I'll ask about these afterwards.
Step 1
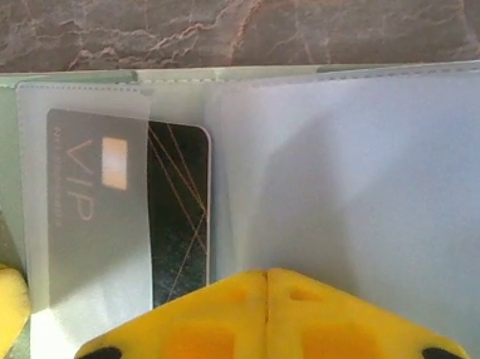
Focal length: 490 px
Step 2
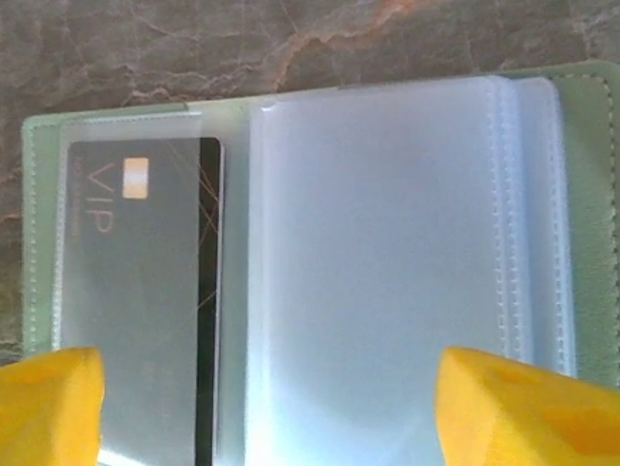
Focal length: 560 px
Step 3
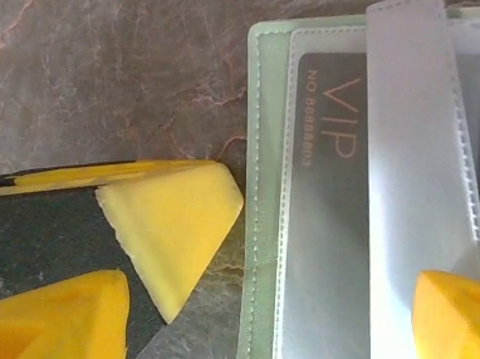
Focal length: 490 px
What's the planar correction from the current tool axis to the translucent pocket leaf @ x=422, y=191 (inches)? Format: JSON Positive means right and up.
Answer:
{"right_in": 1.2, "up_in": 0.5}
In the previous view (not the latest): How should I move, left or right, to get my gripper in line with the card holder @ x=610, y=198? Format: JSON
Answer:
{"answer": "right"}
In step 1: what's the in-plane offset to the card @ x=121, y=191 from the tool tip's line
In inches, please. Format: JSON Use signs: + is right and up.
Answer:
{"right_in": -1.4, "up_in": 0.2}
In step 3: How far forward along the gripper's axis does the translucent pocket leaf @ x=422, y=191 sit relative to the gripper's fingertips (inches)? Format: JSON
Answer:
{"answer_in": 0.6}
